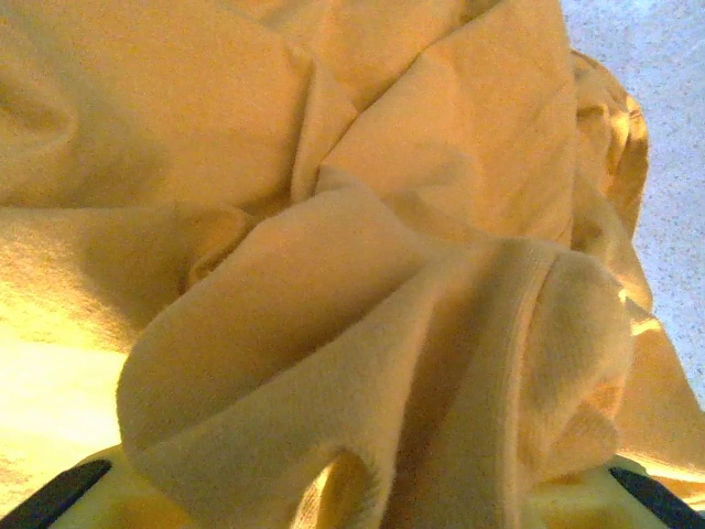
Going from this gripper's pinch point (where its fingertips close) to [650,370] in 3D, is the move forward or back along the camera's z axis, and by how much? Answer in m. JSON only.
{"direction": "forward", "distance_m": 0.019}

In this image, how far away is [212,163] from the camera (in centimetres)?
14.4

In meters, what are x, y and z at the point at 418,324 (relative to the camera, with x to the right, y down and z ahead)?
(0.010, 0.009, 0.067)

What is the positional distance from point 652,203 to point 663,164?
4.2cm

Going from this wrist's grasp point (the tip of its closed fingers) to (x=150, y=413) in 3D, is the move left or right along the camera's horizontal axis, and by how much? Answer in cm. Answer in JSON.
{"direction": "left", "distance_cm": 3.4}

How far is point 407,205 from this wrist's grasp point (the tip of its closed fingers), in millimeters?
97

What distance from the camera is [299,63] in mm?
152

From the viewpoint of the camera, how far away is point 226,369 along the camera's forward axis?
0.07 m

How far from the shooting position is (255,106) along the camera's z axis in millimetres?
152

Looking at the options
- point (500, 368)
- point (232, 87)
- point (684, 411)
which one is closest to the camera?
point (500, 368)

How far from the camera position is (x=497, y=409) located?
0.06 meters

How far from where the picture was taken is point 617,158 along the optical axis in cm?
28.2

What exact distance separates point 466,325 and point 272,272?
3.7 centimetres

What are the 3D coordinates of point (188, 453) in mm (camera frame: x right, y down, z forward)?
(-24, 28, 62)

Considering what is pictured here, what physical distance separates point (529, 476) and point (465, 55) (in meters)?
0.21

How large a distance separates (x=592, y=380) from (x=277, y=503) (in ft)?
0.16

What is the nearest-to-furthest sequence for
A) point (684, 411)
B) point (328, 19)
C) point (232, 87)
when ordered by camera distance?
point (684, 411) → point (232, 87) → point (328, 19)

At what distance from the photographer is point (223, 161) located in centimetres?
14.7

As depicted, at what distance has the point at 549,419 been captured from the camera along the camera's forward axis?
61mm

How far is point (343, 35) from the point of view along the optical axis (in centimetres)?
20.5

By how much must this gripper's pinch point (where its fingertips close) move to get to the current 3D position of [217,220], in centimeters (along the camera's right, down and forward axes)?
(-4.3, -4.8, 4.0)

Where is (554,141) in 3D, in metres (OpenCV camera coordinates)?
(0.104, -0.063, 0.220)

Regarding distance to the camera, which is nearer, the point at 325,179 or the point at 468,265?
the point at 468,265

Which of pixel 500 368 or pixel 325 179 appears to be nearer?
pixel 500 368

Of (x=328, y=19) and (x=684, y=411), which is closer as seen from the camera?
(x=684, y=411)

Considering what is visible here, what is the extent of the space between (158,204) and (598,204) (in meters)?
0.21

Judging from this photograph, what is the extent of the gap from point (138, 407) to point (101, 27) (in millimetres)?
112
